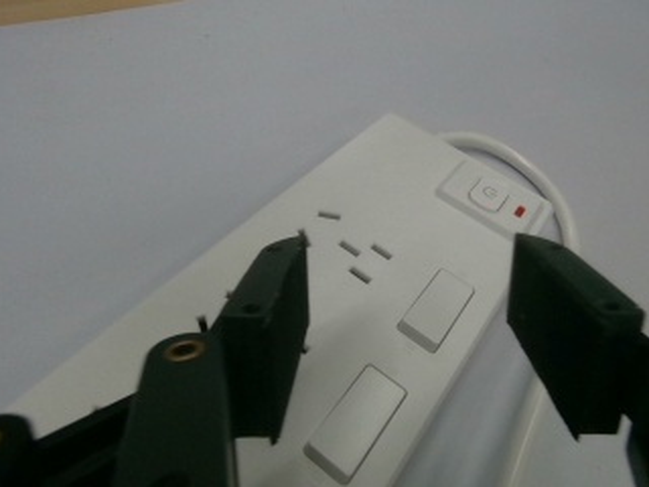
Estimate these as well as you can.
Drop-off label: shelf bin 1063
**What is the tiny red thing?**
An indicator light

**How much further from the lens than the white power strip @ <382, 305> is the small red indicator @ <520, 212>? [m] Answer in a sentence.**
In this image, the small red indicator @ <520, 212> is behind the white power strip @ <382, 305> by roughly 0.027 m.

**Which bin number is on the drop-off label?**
Bin 1063

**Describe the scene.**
A white power strip with sockets, switches and a small red indicator lies on a pale surface, with a white cable running from its far end. Dark gripper fingers reach in from the left and right, partly covering the view. A strip of wood-colored surface shows at the top left.

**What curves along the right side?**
It is a white cable.

